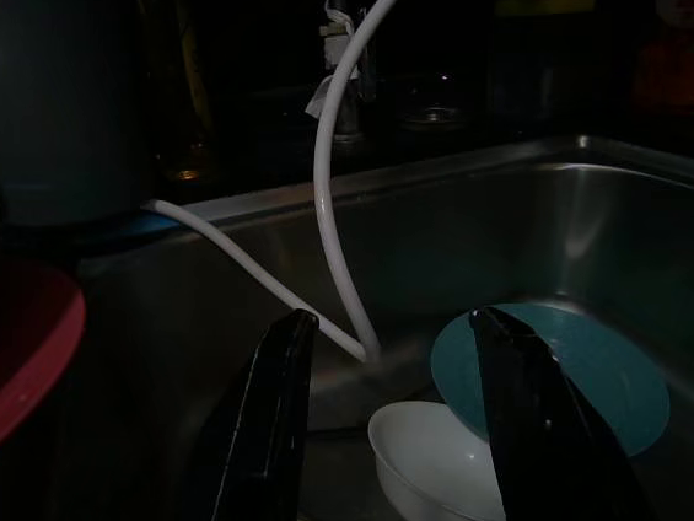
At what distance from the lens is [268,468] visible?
0.218 ft

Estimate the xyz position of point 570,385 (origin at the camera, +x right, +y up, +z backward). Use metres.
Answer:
(0.035, -0.019, -0.077)

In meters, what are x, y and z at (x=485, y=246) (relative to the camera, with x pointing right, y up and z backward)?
(0.142, 0.015, -0.515)

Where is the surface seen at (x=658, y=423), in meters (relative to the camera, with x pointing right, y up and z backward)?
(0.262, -0.137, -0.414)

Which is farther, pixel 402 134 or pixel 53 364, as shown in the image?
pixel 402 134

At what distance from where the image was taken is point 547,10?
1.588ft

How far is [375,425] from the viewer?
1.266 feet

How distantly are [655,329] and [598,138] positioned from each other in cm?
20.3

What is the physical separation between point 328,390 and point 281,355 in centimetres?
41.2

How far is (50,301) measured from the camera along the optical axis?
22.7 centimetres

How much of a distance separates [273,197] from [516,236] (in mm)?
260

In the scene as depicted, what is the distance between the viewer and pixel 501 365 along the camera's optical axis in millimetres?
90

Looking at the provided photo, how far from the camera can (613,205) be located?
0.490 m

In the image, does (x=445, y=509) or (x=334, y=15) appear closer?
(x=445, y=509)

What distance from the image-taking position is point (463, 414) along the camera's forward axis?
1.418 ft

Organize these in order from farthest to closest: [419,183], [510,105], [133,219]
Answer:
1. [510,105]
2. [419,183]
3. [133,219]

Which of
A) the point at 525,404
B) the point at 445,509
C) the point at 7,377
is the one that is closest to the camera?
the point at 525,404

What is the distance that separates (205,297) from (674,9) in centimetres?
51.1

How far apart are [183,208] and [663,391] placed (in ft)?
1.452

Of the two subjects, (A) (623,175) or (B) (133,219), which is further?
(A) (623,175)

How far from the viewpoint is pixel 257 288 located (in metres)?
0.429

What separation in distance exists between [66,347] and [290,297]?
22.5 cm

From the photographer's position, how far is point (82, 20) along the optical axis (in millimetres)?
312
